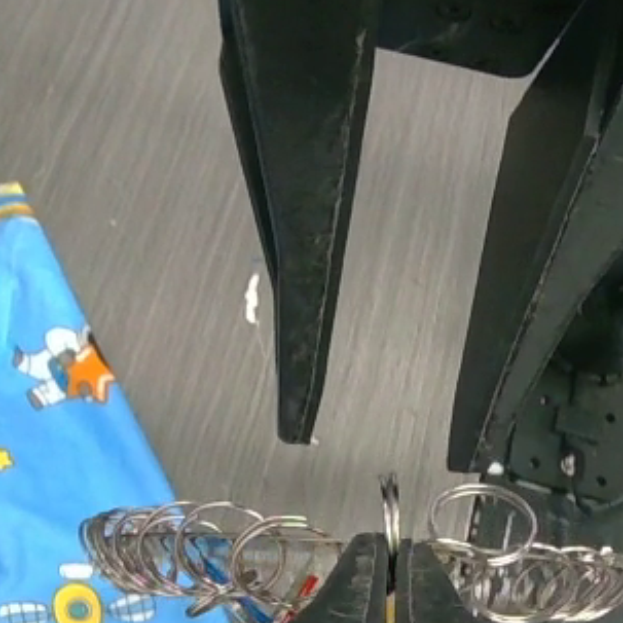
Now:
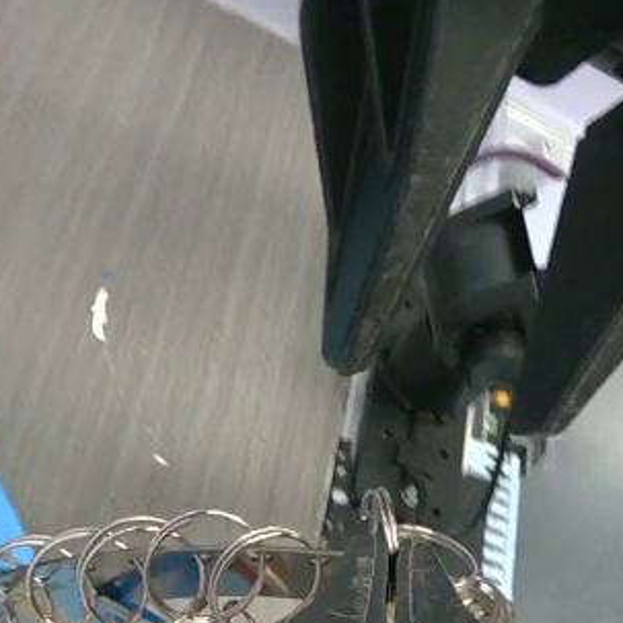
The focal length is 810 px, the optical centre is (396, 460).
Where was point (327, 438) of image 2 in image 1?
hidden
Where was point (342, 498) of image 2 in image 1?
[498, 469]
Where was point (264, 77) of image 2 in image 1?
hidden
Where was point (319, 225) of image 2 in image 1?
[474, 181]
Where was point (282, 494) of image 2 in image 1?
[431, 467]
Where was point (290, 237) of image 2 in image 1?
[443, 198]
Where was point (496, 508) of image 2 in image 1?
out of view
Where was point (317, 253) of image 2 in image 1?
[472, 212]
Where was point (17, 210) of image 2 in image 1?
[175, 206]
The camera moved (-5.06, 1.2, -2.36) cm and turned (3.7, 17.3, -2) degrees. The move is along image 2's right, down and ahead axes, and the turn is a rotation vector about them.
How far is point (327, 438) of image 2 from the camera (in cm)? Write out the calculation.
Match in image 1: hidden, so can't triangulate
Depth by eye ≈ 48.9 cm
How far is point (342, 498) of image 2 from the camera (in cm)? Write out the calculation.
Match in image 1: (498, 469)
Lens distortion: small
Without the rotation = (498, 469) rotated by (-3.7, -17.3, 2) degrees = (250, 521)
Parallax in x = 250 - 342 = -92 px
Pixels from centre = 250 - 396 = -146 px
Depth = (focal length * move right - pixels from centre * move ahead) / parallax = (810 * (-5.06) - (-146) * (-2.36)) / (-92) = (-4098.6 - 344.56) / (-92) = -4443.16 / (-92) = 48.3 cm
